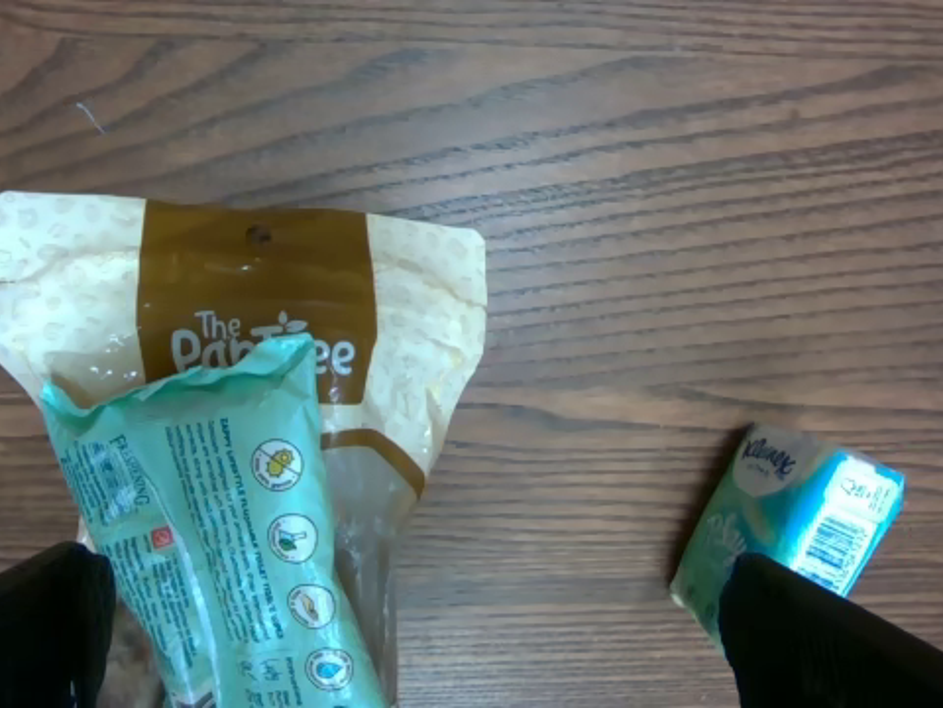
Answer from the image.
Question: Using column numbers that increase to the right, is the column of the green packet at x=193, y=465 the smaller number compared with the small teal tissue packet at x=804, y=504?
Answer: yes

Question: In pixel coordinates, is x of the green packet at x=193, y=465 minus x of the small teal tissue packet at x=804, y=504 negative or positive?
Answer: negative

